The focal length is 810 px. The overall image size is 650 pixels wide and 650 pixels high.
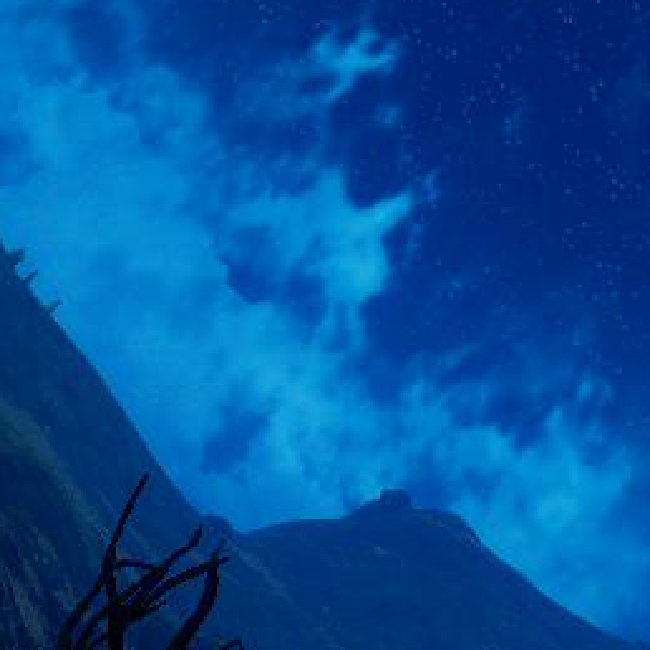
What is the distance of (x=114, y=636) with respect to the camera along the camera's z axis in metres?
12.9

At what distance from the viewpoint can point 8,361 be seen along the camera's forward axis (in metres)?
80.1

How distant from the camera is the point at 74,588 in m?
53.6

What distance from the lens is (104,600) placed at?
59.2 meters

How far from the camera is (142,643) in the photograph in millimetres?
55645

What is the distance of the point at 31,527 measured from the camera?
49.7 metres

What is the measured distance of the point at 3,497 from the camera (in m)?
48.6

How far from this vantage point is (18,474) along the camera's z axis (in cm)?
5219
